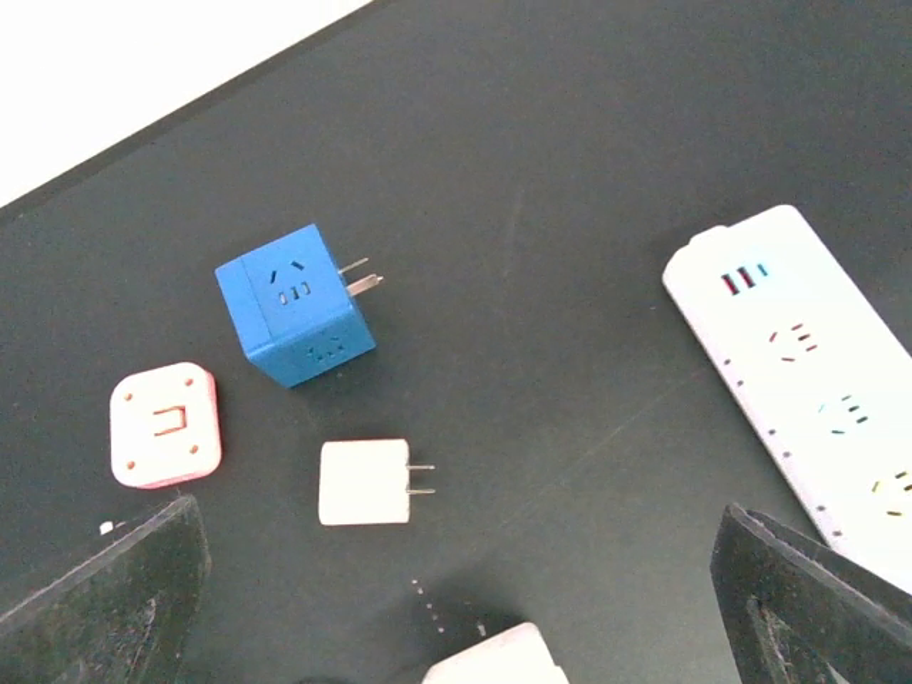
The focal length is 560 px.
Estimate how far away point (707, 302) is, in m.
0.300
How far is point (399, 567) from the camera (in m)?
0.293
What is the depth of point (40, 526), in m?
0.314
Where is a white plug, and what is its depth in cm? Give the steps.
Location: (365, 473)
Edge pixels: (376, 441), (376, 523)
Size in the image = 523 - 441 = 82 px
True size: about 4.1 cm
Distance = focal length * true size / size in the image = 560 * 4.1 / 82 = 28.0 cm
